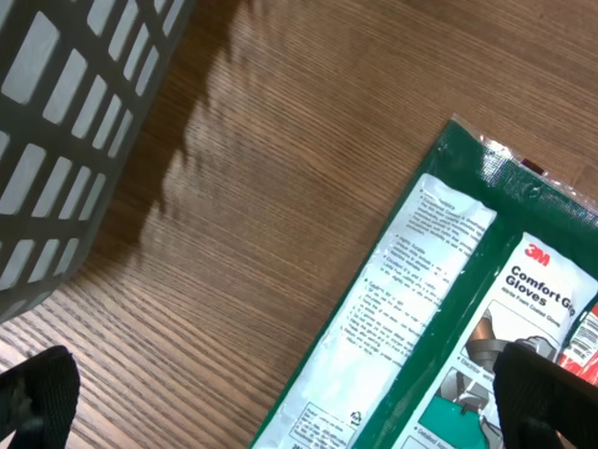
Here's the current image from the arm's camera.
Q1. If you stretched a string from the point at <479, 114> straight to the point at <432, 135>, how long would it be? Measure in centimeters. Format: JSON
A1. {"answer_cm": 3.5}

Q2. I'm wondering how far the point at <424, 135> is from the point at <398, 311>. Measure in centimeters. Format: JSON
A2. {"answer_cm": 11.6}

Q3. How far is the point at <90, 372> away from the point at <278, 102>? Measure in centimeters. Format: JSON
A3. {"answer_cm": 21.2}

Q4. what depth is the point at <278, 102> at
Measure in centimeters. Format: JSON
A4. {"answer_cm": 26.7}

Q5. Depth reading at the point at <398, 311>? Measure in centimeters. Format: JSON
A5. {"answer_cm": 24.5}

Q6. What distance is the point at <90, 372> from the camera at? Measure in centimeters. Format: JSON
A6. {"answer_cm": 25.3}

